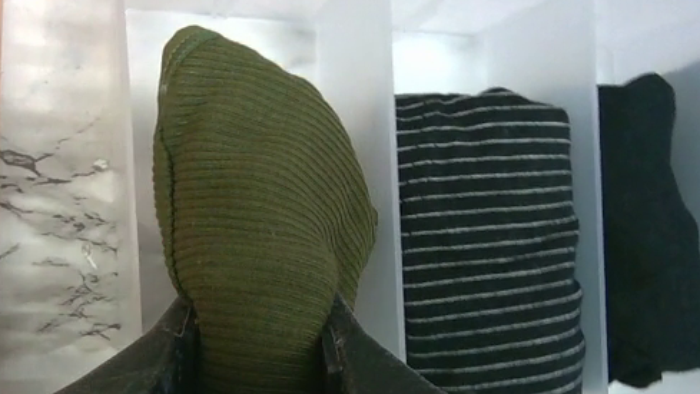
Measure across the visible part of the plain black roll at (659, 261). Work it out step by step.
True size ≈ 10.2 cm
Edge pixels: (651, 73), (665, 371)
Apparent size = √((665 − 651)² + (371 − 73)²) = 298 px
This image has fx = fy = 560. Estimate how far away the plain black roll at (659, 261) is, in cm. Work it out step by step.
Distance from the camera = focal length × true size ÷ apparent size = 560 × 10.2 ÷ 298 = 19.2 cm
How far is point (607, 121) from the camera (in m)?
0.191
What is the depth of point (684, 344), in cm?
18.5
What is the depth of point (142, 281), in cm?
18.3
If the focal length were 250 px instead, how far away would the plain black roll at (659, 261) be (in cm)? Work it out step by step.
Distance from the camera = focal length × true size ÷ apparent size = 250 × 10.2 ÷ 298 = 8.6 cm
